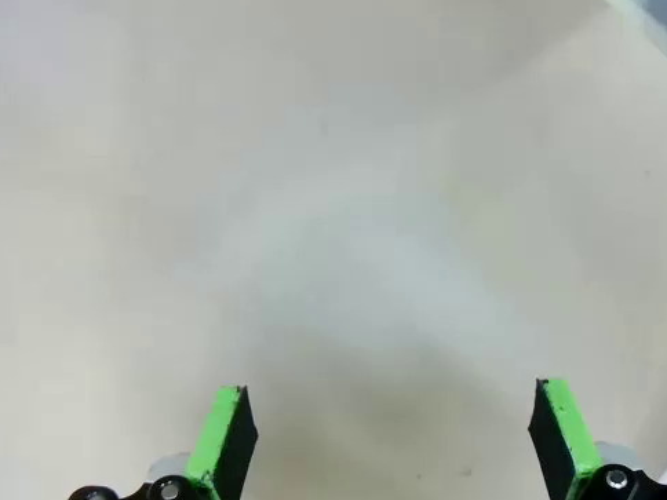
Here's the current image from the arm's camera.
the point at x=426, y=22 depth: 27 centimeters
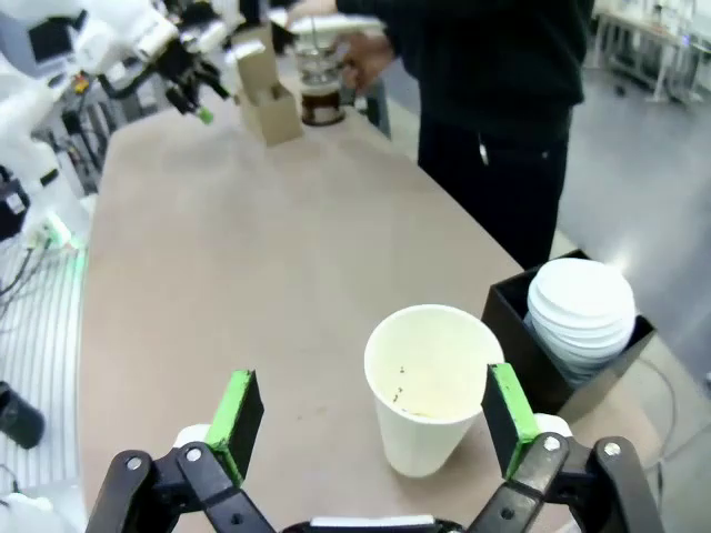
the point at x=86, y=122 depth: 210 centimeters
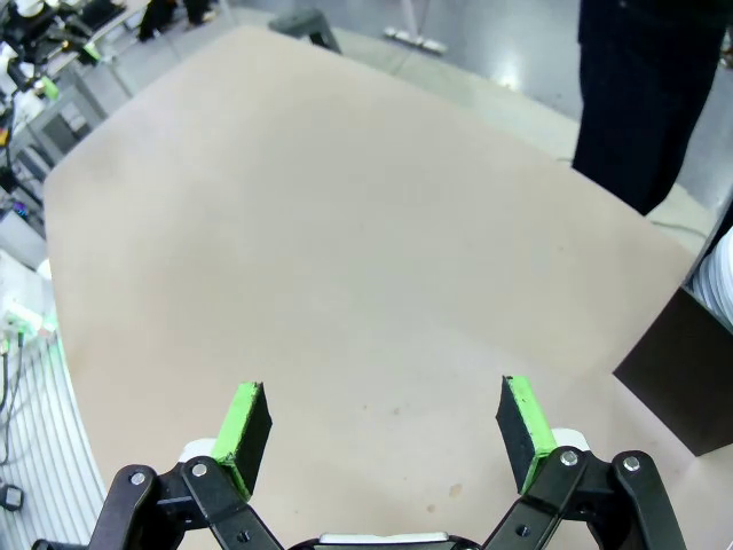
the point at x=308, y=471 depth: 32 centimeters
